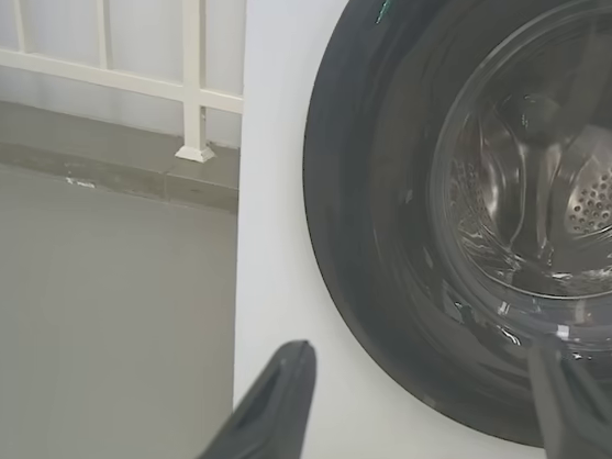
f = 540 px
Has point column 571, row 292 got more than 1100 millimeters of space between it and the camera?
nope

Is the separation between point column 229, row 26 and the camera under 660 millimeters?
nope

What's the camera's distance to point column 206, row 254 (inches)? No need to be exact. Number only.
43

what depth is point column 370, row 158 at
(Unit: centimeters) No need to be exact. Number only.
40

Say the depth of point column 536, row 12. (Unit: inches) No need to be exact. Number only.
14

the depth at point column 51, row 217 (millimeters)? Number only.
1162

